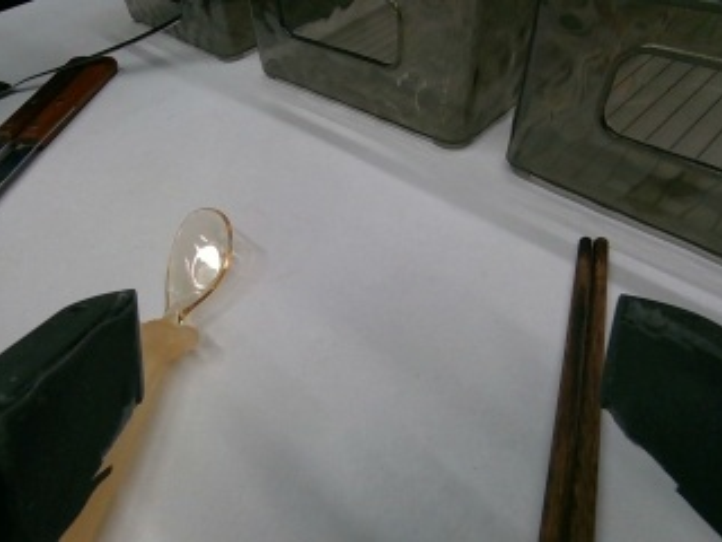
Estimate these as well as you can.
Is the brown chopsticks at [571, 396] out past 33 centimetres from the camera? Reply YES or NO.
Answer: NO.
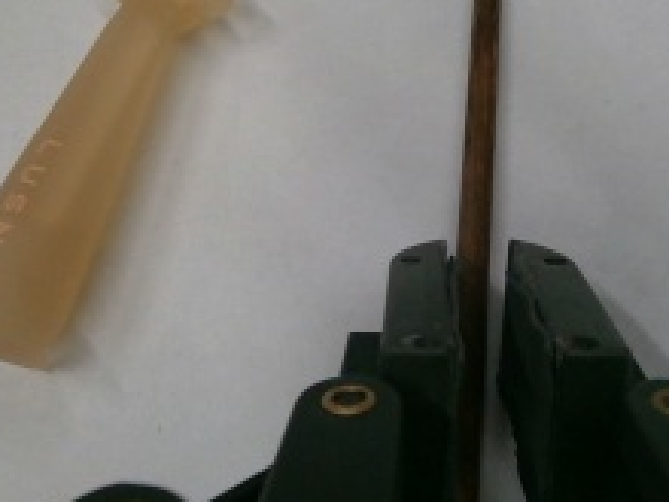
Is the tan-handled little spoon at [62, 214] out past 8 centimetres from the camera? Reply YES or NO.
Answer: YES.
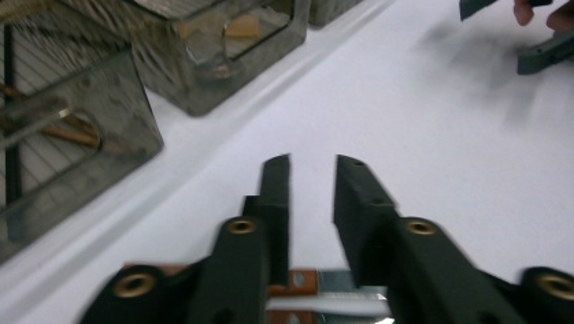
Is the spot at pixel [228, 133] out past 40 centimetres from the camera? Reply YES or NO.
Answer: NO.
